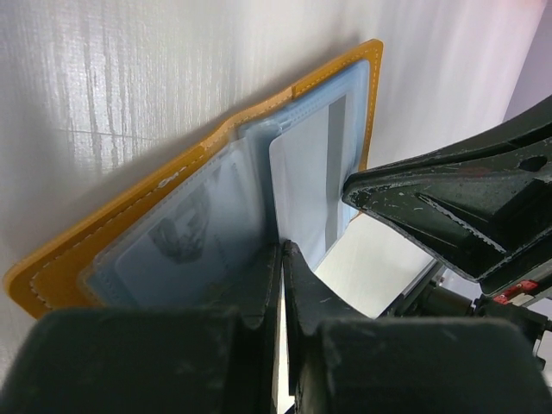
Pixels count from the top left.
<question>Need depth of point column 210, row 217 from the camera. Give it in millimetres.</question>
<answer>107 mm</answer>
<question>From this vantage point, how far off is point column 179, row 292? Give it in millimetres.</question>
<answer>104 mm</answer>
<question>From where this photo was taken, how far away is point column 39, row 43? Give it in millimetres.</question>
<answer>65 mm</answer>
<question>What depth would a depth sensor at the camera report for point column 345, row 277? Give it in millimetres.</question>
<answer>243 mm</answer>
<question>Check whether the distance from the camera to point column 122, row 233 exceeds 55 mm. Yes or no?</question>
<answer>yes</answer>
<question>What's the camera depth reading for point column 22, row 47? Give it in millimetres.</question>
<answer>64 mm</answer>
